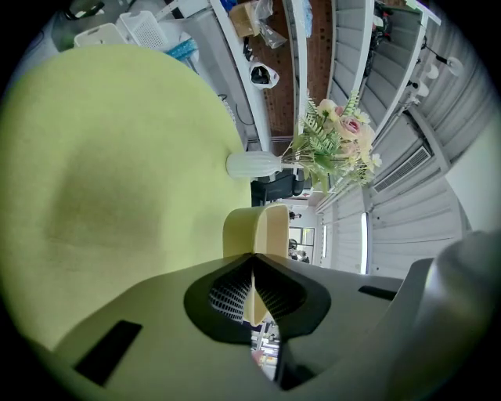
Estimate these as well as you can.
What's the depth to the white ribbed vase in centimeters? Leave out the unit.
27

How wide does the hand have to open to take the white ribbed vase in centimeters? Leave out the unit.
6

